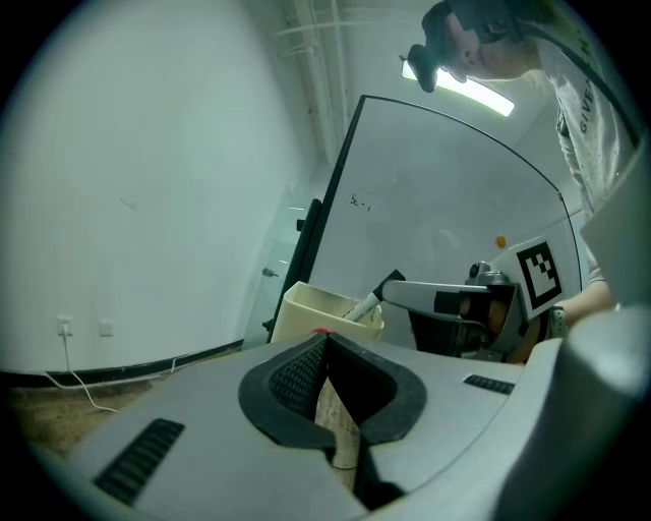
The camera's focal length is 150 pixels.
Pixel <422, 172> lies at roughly 31.8 centimeters from the camera.
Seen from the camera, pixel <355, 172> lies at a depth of 32.8 centimeters.
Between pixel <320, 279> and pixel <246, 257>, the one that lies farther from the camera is pixel <246, 257>.
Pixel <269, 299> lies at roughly 175.3 centimeters from the camera.
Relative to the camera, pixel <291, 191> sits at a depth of 206.4 centimeters.
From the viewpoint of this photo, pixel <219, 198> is 106.3 centimeters away.
